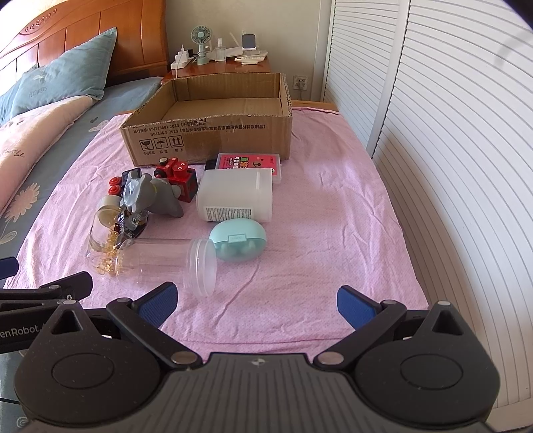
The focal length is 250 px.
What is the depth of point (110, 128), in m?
0.476
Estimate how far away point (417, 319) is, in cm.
7.6
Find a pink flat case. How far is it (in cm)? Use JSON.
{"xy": [250, 161], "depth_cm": 33.3}
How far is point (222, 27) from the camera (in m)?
0.989
